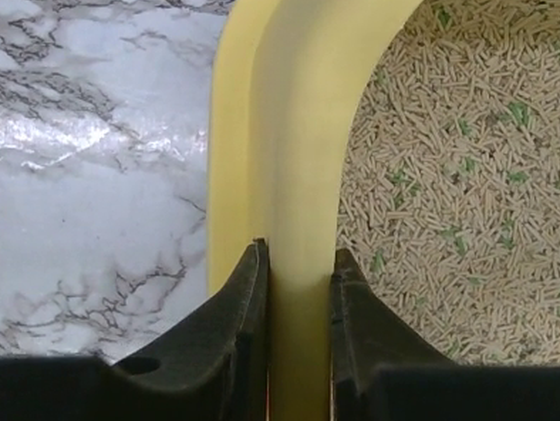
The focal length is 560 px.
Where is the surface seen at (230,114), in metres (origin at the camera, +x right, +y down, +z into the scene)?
(-0.016, -0.032, 0.185)

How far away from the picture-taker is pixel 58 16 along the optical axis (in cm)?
24.9

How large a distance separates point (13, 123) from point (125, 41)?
0.060 metres

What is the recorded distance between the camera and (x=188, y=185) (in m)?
0.257

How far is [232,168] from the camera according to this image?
0.189m

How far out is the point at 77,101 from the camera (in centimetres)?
25.1

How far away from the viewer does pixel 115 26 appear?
25.1 centimetres

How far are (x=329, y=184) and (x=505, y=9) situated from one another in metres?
0.167

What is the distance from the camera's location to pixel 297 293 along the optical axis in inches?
4.78

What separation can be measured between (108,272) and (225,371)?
0.640 feet

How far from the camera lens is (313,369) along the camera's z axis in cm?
12.2

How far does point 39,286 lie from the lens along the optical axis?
254mm

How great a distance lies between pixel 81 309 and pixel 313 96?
0.596 feet

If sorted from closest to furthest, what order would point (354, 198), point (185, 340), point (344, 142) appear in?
point (185, 340)
point (344, 142)
point (354, 198)

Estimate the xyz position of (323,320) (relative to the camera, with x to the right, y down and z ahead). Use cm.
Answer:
(1.0, 2.4, 12.2)

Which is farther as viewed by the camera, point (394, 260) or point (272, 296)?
point (394, 260)

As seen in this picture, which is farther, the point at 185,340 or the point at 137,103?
the point at 137,103

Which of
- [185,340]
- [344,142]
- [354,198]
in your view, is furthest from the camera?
[354,198]

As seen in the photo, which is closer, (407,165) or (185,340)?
(185,340)

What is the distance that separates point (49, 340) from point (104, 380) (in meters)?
0.235

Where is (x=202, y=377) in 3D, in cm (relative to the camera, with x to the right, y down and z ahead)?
(-0.9, 2.0, 6.7)

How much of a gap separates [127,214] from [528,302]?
0.193 meters

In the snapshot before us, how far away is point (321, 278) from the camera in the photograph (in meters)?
0.121
